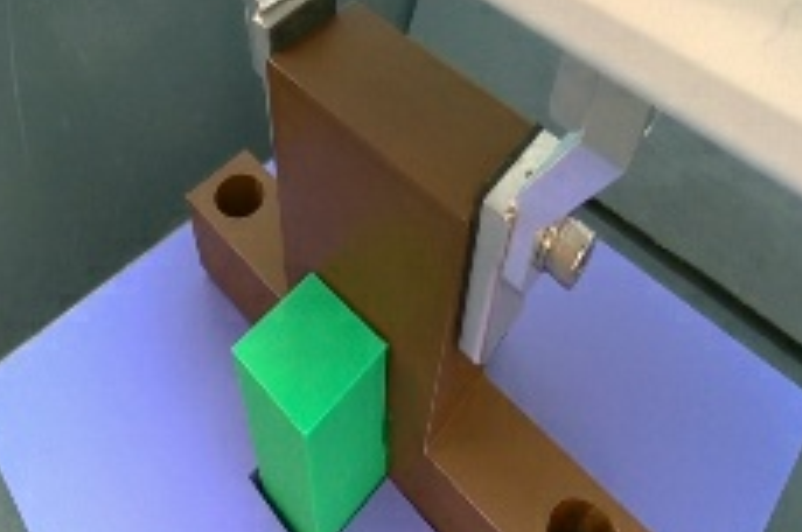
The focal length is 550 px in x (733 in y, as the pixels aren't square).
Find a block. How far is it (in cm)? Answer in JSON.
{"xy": [313, 376], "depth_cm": 14.1}
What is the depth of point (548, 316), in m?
0.221
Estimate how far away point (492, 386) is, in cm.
17.0
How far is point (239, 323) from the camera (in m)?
0.220
